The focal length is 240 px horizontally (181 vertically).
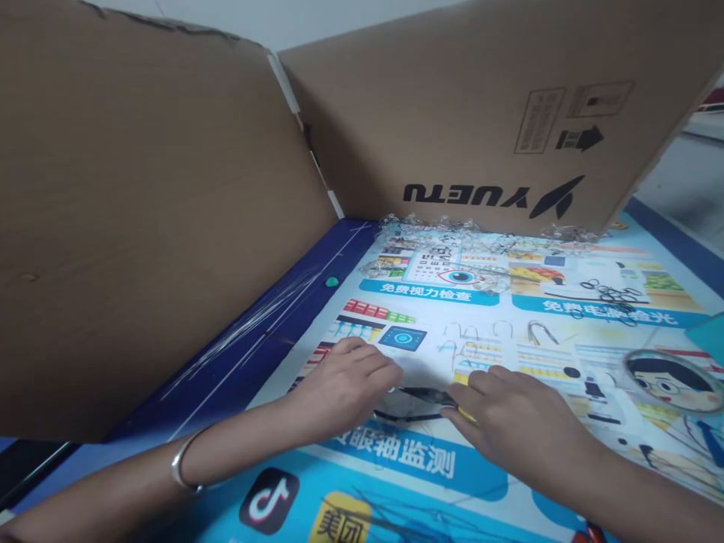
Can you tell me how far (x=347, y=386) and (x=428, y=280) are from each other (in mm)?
290

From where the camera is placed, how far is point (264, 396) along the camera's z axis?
1.039 feet

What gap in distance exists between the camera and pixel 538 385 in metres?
0.183

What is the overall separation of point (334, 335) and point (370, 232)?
39.6 centimetres

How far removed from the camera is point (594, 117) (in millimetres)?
305

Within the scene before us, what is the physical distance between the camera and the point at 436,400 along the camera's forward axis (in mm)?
232

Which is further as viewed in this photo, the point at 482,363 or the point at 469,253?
the point at 469,253

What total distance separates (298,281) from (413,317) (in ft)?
0.885

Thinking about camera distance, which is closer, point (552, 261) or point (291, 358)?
point (291, 358)

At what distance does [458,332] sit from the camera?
333mm

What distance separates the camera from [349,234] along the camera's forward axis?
0.664 metres

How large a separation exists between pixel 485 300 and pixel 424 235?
0.854 feet

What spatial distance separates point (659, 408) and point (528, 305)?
18.6 centimetres

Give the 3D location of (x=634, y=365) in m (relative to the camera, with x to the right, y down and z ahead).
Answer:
(0.323, 0.149, 0.244)

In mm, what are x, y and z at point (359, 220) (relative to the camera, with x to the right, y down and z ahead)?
(-3, -211, 739)

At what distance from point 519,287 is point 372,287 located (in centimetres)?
26.3

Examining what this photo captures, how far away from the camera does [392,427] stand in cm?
25.6

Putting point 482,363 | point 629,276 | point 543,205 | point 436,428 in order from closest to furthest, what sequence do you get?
point 436,428
point 482,363
point 629,276
point 543,205

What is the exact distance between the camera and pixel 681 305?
293mm

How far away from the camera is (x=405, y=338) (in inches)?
13.63

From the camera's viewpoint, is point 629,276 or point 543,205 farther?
point 543,205

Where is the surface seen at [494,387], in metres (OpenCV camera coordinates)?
(0.116, 0.134, 0.195)

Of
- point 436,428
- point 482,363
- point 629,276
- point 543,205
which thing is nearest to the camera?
point 436,428
